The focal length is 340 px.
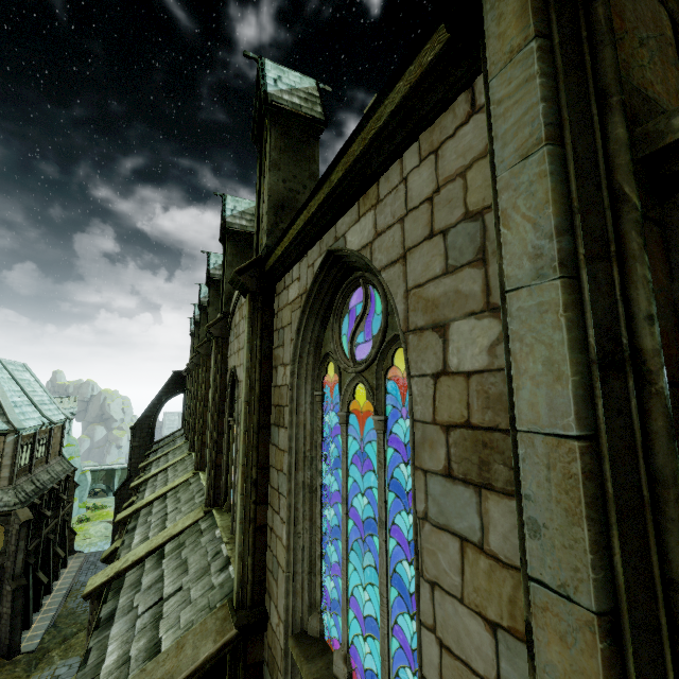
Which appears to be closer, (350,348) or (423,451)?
(423,451)

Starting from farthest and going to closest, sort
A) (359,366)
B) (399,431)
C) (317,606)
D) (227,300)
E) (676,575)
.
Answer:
1. (399,431)
2. (227,300)
3. (317,606)
4. (359,366)
5. (676,575)

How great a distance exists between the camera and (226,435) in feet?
37.2

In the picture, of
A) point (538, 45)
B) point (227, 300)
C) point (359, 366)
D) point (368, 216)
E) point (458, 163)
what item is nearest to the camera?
point (538, 45)

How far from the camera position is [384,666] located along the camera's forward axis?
11.5 ft

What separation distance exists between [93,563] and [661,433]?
1942 inches

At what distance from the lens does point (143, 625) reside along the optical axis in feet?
23.0

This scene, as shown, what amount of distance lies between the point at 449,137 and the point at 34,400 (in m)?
42.0

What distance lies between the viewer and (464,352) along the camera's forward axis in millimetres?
2305

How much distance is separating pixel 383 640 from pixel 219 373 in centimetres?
975

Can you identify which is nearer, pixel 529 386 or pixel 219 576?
pixel 529 386

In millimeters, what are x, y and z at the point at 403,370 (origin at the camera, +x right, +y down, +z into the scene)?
(5515, 2689, 29172)

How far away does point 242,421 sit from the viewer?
6.50 m

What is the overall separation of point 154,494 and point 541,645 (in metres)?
18.4

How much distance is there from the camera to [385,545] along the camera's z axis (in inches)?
144

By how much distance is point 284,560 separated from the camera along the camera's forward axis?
5.21 metres

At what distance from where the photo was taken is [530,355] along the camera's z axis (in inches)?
52.8

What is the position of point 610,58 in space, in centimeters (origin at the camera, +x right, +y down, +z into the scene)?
(106, -110, 133)

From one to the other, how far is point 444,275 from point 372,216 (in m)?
1.36

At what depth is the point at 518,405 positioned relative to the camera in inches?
54.1

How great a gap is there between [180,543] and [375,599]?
642 centimetres

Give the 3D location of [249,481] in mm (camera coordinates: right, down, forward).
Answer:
(-1646, 2601, 6234)

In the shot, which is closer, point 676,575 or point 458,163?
point 676,575
